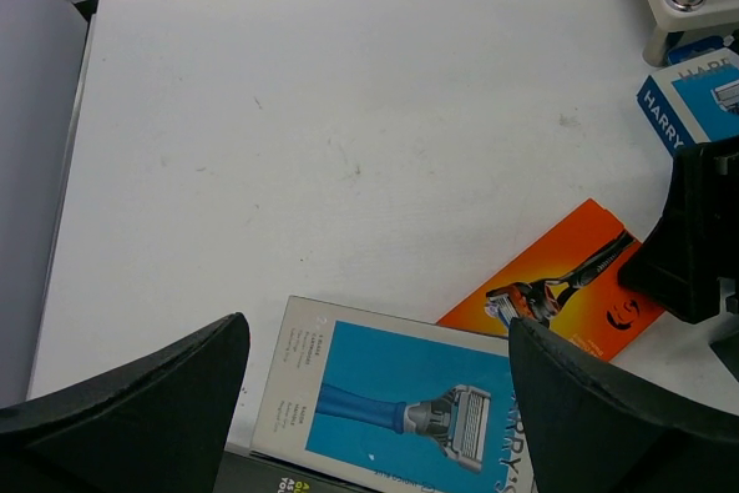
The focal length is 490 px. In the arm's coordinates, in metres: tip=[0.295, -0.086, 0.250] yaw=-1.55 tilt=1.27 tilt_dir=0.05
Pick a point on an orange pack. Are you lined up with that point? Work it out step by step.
Orange pack: at (561, 283)
Going straight down, the gripper lands at: (417, 400)
Error right in the image ~ 0.105 m
Error up in the image ~ 0.086 m
Image right, in the arm's axes = (cos(yaw), sin(yaw)) = (cos(-1.55), sin(-1.55)) = (0.021, -1.000)
Image up, in the arm's axes = (-sin(yaw), cos(yaw)) = (1.000, 0.021)
Move = error right * image right + error up * image up = 0.105 * (0.021, -1.000) + 0.086 * (1.000, 0.021) = (0.088, -0.103) m
Goal = tip + move = (0.295, -0.086) + (0.088, -0.103) = (0.383, -0.189) m
Distance to move = sqrt(0.088**2 + (-0.103)**2) = 0.135 m
Lined up (within 0.02 m)? 0.135 >= 0.02, so no
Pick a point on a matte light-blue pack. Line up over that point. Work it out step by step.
Matte light-blue pack: at (696, 100)
Going straight down, the gripper lands at: (417, 400)
Error right in the image ~ 0.227 m
Error up in the image ~ 0.236 m
Image right, in the arm's axes = (cos(yaw), sin(yaw)) = (cos(-1.55), sin(-1.55)) = (0.021, -1.000)
Image up, in the arm's axes = (-sin(yaw), cos(yaw)) = (1.000, 0.021)
Move = error right * image right + error up * image up = 0.227 * (0.021, -1.000) + 0.236 * (1.000, 0.021) = (0.241, -0.222) m
Goal = tip + move = (0.295, -0.086) + (0.241, -0.222) = (0.536, -0.308) m
Distance to move = sqrt(0.241**2 + (-0.222)**2) = 0.328 m
Lined up before moving (within 0.02 m)? 0.328 >= 0.02, so no
